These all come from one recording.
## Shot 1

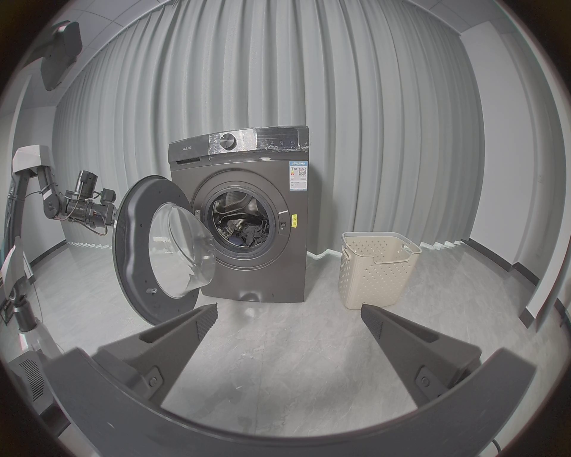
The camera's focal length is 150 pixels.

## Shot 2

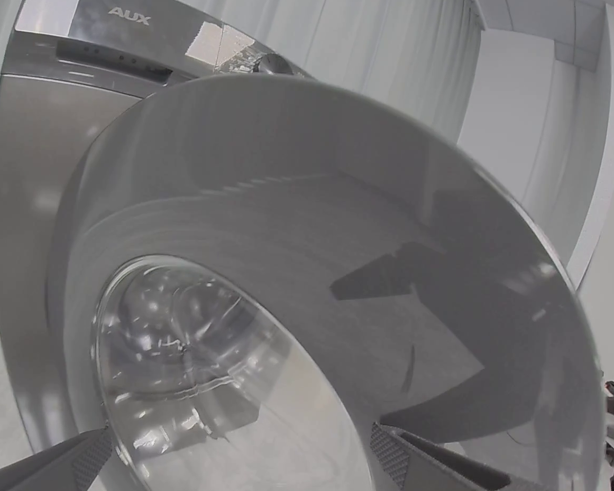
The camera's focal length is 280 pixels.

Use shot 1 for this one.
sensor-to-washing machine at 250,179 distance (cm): 57
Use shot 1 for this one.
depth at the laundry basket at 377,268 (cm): 62
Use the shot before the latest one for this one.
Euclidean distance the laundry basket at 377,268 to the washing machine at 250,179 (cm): 67
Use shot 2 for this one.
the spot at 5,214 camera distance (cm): 18
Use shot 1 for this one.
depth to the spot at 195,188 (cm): 59
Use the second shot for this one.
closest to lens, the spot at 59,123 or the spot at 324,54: spot at 59,123
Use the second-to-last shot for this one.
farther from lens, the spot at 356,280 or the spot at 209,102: spot at 209,102
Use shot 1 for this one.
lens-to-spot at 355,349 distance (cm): 53
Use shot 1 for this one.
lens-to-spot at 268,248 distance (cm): 68
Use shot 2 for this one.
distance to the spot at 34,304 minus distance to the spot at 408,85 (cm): -134
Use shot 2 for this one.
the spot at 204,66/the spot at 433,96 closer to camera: spot at 204,66
